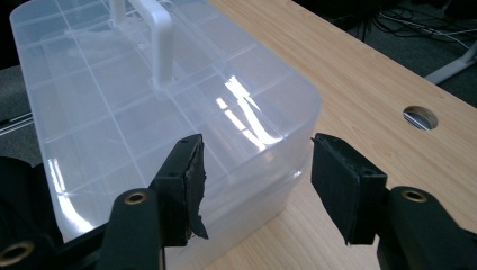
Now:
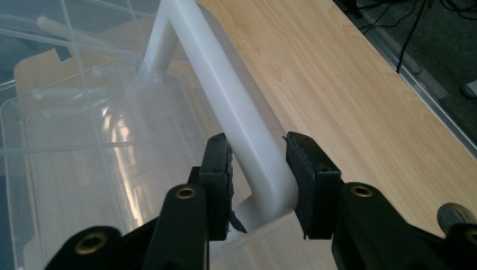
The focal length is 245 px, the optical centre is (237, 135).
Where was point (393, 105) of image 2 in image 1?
[349, 52]
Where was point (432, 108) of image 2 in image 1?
hidden
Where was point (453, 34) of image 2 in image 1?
[394, 48]
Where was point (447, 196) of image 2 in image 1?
[407, 102]
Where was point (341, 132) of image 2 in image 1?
[313, 73]
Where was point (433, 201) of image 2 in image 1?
[398, 107]
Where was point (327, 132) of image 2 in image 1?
[302, 74]
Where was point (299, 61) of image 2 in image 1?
[270, 34]
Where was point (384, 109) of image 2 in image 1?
[343, 55]
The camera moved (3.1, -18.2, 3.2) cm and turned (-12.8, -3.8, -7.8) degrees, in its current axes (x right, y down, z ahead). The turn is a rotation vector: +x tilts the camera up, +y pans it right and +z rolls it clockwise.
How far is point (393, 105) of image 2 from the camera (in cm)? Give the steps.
In image 1: (349, 52)
Lens distortion: small
Corrected for the turn = (349, 52) rotated by (12.8, 3.8, 7.8) degrees = (398, 1)
Shift in y = 1 - 105 = -104 px
Pixels from centre = 1 - 135 = -134 px
Depth = (focal length × move down - pixels from centre × move ahead) / shift = (245 × (-18.2) - (-134) × 3.2) / (-104) = (-4459 - (-428.8)) / (-104) = -4030.2 / (-104) = 38.8 cm
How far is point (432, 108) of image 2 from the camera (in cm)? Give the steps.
In image 1: hidden, so can't triangulate
Depth by eye ≈ 109.9 cm
